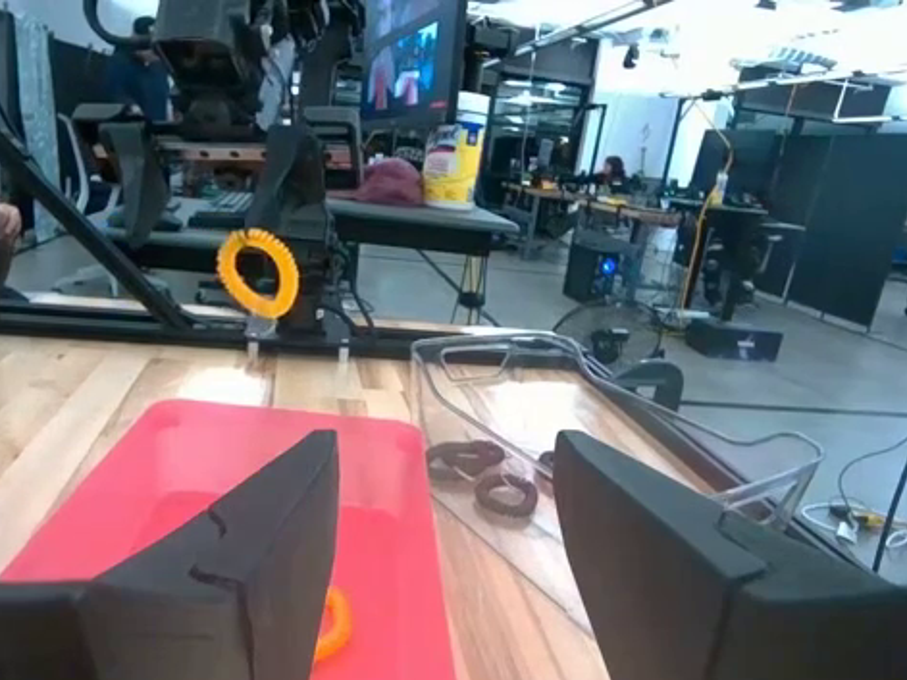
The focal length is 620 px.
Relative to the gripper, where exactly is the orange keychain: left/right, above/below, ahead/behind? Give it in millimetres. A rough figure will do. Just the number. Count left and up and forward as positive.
[42, -203, 162]
